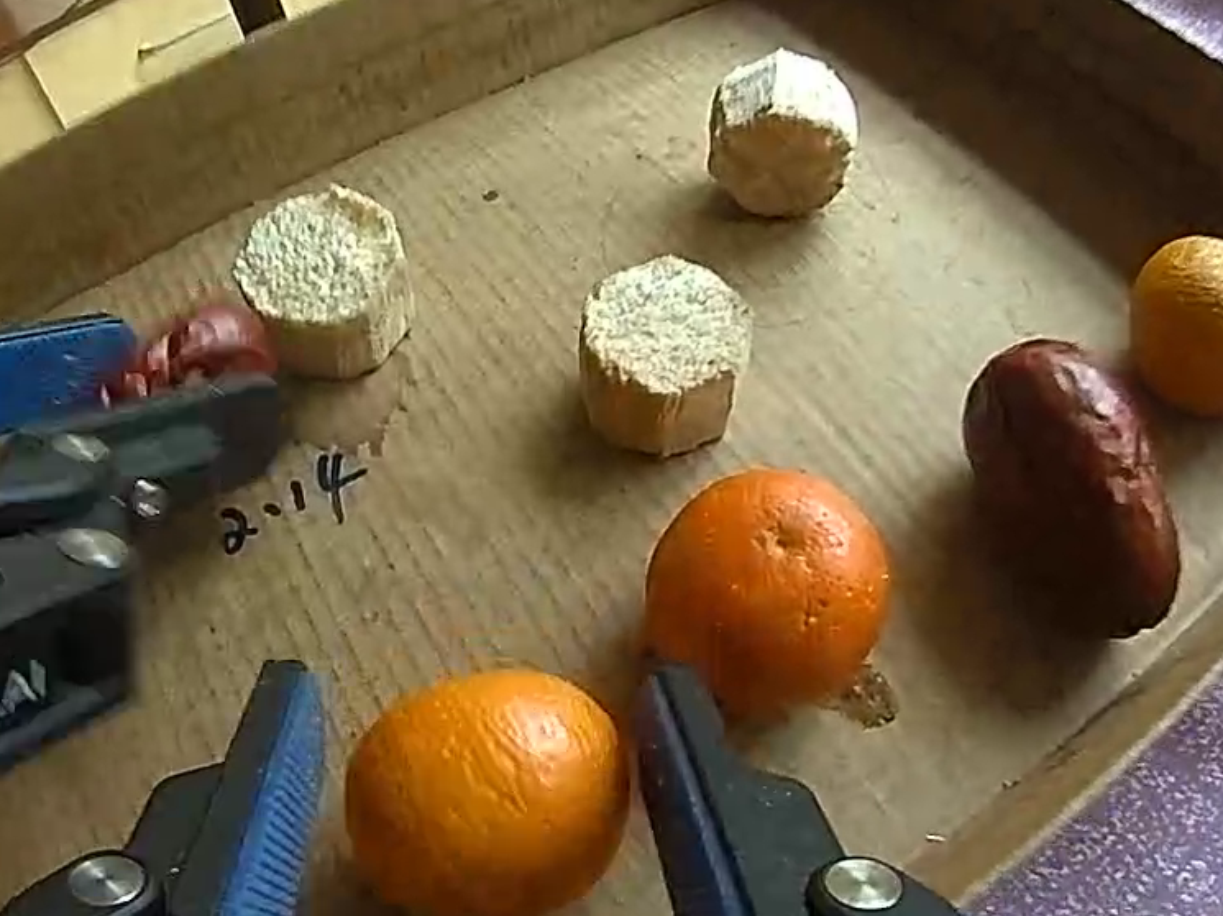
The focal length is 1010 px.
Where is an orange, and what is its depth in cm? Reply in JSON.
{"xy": [483, 801], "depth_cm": 10.0}
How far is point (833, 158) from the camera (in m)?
0.180
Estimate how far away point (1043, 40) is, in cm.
19.4
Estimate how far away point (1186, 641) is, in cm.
12.7
